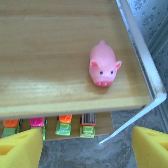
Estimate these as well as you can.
In order to align with the pink pig at (104, 65), should the arm translate left or right? Reply in plain English. Answer: Going by the photo, right.
Along the approach direction, how far is the pink pig at (104, 65) past the fingertips? Reply in plain English. Answer: Estimated 6.8 centimetres.
For the tool to point directly at the pink pig at (104, 65), does it move up or down in the camera picture? Reply in plain English. Answer: Up, in the camera frame.
